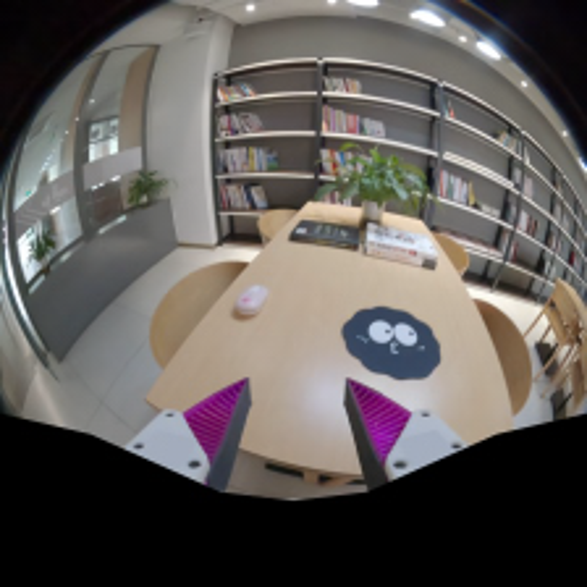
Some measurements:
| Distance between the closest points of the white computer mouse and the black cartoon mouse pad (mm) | 184 |
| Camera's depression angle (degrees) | 36 |
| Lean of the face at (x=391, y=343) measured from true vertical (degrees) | 90 |
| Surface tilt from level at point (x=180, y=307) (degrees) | 59 |
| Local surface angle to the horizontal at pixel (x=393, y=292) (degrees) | 0 |
